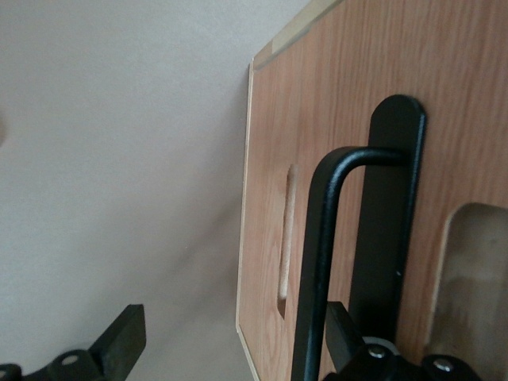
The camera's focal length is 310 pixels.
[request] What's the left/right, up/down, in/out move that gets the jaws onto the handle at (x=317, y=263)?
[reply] right: 4 centimeters; up: 3 centimeters; back: 4 centimeters
